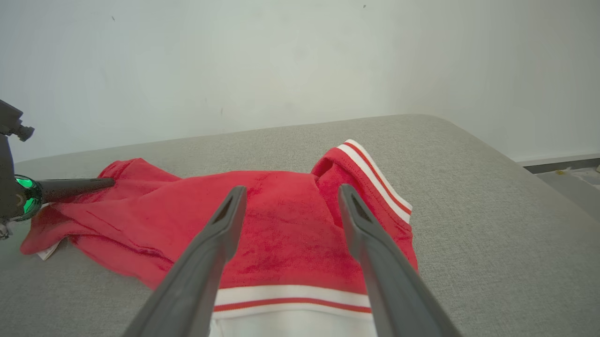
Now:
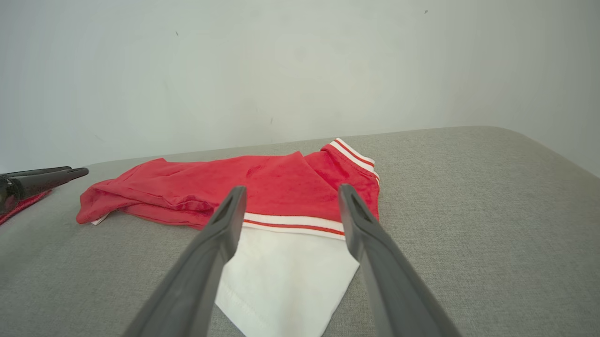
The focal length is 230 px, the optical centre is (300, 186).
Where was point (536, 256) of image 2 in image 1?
[441, 222]
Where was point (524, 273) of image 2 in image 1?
[429, 237]
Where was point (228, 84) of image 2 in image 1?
[171, 71]
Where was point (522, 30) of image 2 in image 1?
[450, 26]
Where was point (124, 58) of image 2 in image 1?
[52, 43]
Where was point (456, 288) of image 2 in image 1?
hidden
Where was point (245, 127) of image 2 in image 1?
[193, 117]
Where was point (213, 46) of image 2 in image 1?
[152, 31]
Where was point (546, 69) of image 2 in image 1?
[471, 64]
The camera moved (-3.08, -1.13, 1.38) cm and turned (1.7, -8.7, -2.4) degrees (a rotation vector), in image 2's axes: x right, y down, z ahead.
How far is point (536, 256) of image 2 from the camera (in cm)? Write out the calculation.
Same point in image 1: (441, 222)
Lens distortion: too large to triangulate
Depth by eye ≈ 18.5 cm
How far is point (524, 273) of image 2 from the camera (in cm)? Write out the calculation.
Same point in image 1: (429, 237)
Lens distortion: too large to triangulate
Depth by eye ≈ 17.6 cm
